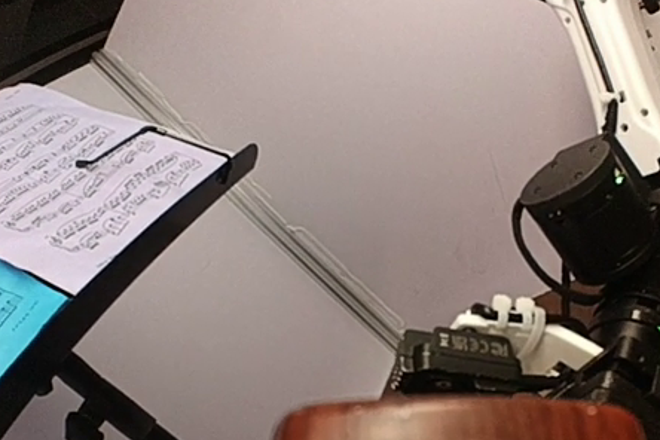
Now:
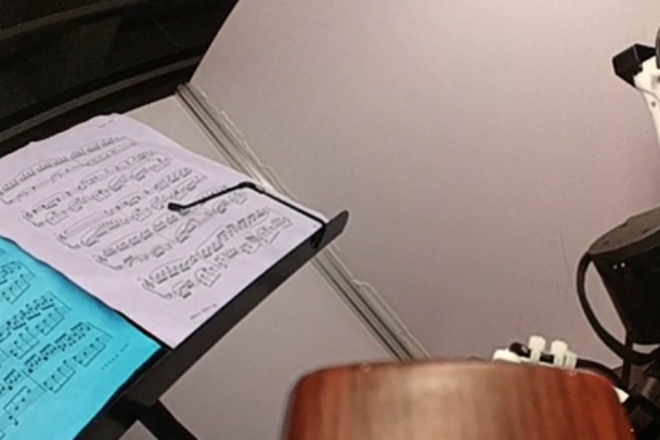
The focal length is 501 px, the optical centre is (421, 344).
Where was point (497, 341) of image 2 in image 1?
[440, 276]
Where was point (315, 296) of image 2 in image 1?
[248, 244]
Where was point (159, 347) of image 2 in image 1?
[66, 298]
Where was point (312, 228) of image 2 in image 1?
[218, 163]
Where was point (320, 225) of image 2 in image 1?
[225, 159]
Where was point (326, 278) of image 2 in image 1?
[258, 226]
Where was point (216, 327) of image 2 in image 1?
[123, 272]
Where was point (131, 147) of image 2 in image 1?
[38, 114]
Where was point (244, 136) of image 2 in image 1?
[163, 94]
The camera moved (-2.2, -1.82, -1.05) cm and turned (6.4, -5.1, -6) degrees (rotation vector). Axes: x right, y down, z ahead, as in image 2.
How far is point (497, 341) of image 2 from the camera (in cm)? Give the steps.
Same point in image 1: (440, 276)
Lens distortion: small
Without the rotation = (440, 276) rotated by (-6.4, 5.1, 6) degrees = (489, 337)
Parallax in x = 489 - 497 = -8 px, too small to triangulate
Estimated depth ≈ 99.0 cm
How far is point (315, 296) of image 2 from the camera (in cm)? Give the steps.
Same point in image 1: (248, 244)
Lens distortion: too large to triangulate
Estimated depth ≈ 100.8 cm
